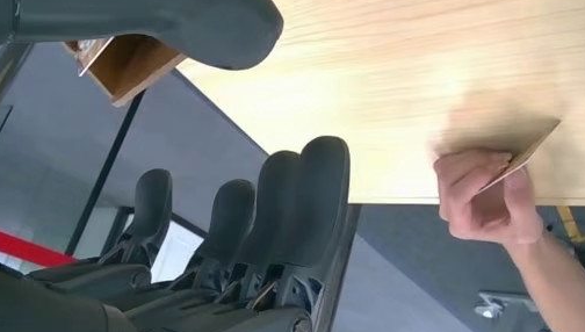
**For this image, is point (x=452, y=11) less than 700 mm away from the camera?**
Yes.

**By how much does the camera's distance to point (x=313, y=123) exceed its distance to point (x=553, y=121) (millimetres)? No need to be exact.**
That's about 108 mm.

**How much farther into the scene does point (x=370, y=192) lie than point (x=498, y=233) (millimetres)? No need to be exact.**
Point (x=370, y=192) is farther by 146 mm.

**Kindly provide the distance between point (x=313, y=123) and point (x=452, y=11). In millimetres, please. No need to be exact.**
roughly 202 mm

**Distance between point (x=348, y=76) and point (x=547, y=45) please
In millimetres, please. No need to be exact.**
About 149 mm.

**Point (x=547, y=45) and point (x=348, y=76): which is further from the camera?**
It's point (x=348, y=76).

**Please give distance of point (x=553, y=121) from point (x=498, y=233). In millimetres, please. No need to be exact.**
They're about 114 mm apart.

